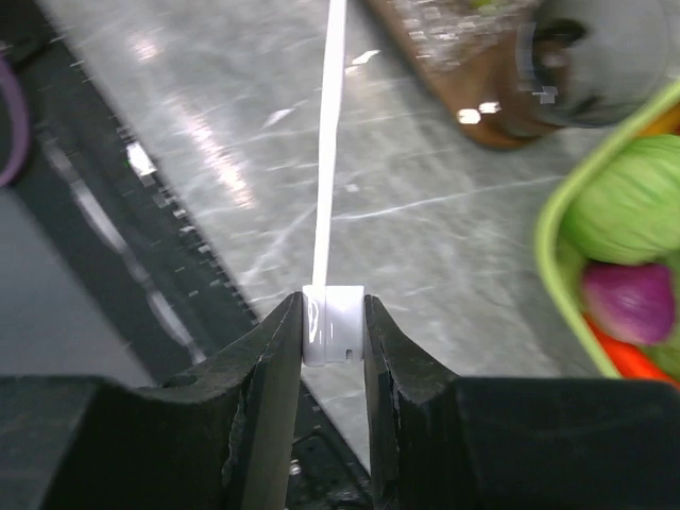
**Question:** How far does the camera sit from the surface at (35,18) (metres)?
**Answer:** 0.348

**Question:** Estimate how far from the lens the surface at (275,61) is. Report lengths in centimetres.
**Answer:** 35.1

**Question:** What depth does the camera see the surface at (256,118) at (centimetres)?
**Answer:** 35.8

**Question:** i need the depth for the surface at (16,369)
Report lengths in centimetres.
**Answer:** 39.0

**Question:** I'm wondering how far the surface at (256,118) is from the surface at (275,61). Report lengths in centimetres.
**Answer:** 5.0

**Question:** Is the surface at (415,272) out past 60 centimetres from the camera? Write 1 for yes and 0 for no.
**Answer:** 0

